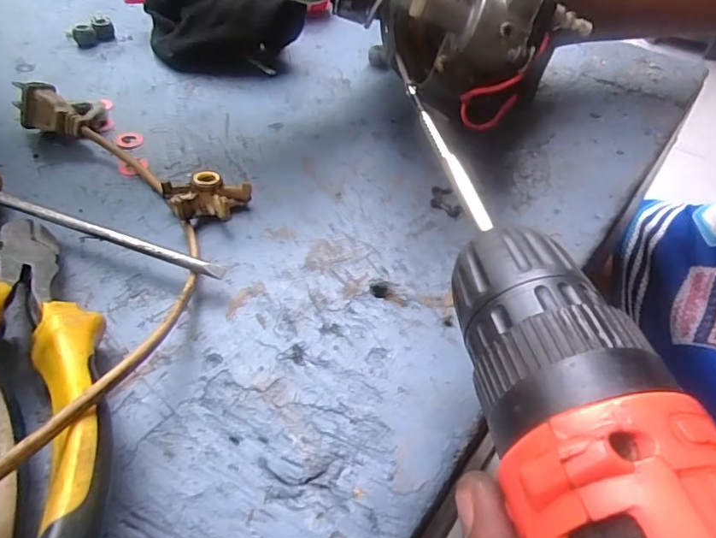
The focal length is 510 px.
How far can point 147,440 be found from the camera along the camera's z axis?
169mm

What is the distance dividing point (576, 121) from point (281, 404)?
10.65 inches

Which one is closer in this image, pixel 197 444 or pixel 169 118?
pixel 197 444

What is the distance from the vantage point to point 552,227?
25.7 centimetres

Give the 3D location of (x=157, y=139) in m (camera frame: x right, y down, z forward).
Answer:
(-0.115, -0.074, 0.296)

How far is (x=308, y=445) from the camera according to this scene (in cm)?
17.1

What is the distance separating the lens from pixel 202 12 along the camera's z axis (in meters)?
0.358

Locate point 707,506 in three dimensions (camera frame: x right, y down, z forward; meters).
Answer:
(0.062, 0.042, 0.092)

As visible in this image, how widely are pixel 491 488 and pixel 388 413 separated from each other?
0.062m

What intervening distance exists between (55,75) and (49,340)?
0.824 feet

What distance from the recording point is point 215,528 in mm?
151

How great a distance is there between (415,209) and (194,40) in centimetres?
20.5

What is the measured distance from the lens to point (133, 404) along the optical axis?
178mm

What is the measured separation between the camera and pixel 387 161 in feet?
0.971

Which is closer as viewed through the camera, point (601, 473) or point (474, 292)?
point (601, 473)

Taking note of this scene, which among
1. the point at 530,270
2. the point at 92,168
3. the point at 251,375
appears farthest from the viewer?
the point at 92,168

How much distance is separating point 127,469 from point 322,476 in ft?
0.201

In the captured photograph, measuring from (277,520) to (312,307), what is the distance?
3.28 inches

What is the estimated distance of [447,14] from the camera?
0.247m

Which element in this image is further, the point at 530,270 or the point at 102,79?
the point at 102,79

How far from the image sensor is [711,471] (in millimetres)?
96

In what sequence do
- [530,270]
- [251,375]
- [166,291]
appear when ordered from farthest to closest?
[166,291] → [251,375] → [530,270]

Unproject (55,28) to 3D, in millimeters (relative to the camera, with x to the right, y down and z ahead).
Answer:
(-235, -187, 402)
